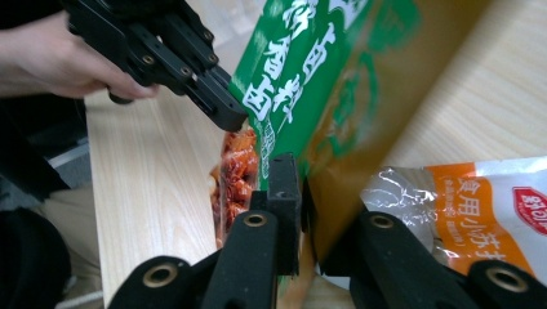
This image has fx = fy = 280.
Are the camera and the point at <341, 218> more than 5 centimetres apart?
Answer: Yes.
From this vantage point, how far off is the point at <448, 211>, in centimetres? Use a full sentence.
Answer: Seen from the camera, the point at <448, 211> lies at a depth of 18.3 centimetres.
So how far is the point at <40, 174> from the point at <341, 218>, in centimetres? Use a full sentence.
Answer: The 3D distance between the point at <40, 174> and the point at <341, 218> comes to 61.9 centimetres.
what depth is the point at <19, 52> at
(in centimetres) Use a full sentence.
Answer: The distance between the lens and the point at <19, 52> is 20.0 centimetres.
Tell me the distance from the viewpoint to the point at <515, 126>. (in centimetres) Use a full sentence.
Answer: The camera is separated from the point at <515, 126> by 23.5 centimetres.
does the point at <179, 191> sit closer to the lens than the point at <419, 229> does
Answer: No.
distance camera the point at <40, 174>
(in centimetres) Use a full sentence.
Answer: The image puts the point at <40, 174> at a depth of 50.7 centimetres.
